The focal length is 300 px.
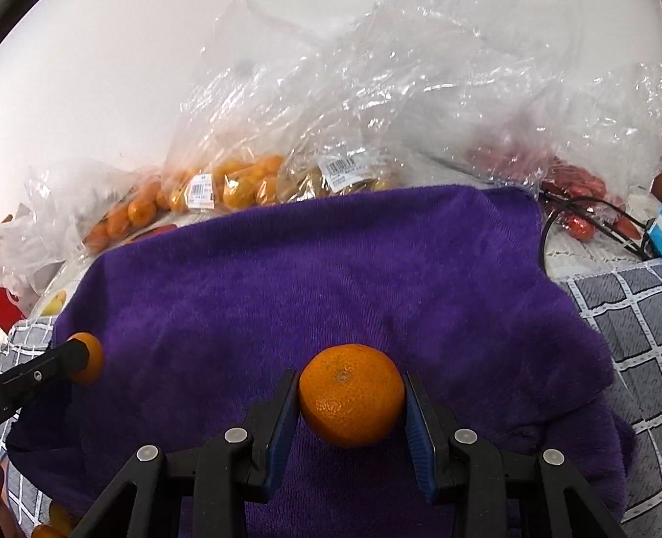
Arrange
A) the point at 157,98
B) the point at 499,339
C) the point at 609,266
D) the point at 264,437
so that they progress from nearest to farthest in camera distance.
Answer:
the point at 264,437, the point at 499,339, the point at 609,266, the point at 157,98

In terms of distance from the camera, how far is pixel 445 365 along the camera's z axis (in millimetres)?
127

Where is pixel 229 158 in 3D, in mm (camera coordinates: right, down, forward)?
(-107, -117, 289)

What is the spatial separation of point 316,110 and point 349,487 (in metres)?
0.284

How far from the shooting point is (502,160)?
193mm

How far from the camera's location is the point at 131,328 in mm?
190

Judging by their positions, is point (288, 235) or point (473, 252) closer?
point (473, 252)

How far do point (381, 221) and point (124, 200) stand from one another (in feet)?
1.095

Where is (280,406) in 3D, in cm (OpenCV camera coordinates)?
(-1.7, 4.3, 8.9)

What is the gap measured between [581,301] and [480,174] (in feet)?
0.409

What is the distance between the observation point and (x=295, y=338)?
15.5cm

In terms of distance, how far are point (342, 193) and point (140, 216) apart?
0.274m

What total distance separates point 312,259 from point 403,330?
0.270 feet

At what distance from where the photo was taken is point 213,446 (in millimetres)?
67

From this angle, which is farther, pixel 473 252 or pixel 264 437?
pixel 473 252

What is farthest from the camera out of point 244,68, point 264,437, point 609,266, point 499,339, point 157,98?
point 157,98

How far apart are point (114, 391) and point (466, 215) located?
0.824ft

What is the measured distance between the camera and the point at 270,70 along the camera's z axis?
0.251 m

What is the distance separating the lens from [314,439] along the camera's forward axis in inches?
4.42

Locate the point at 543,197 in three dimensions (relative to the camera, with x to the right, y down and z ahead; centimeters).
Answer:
(16.5, -6.2, 19.0)

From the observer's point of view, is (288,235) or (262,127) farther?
(262,127)

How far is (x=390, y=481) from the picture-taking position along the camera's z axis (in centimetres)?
9.3

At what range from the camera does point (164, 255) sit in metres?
0.221
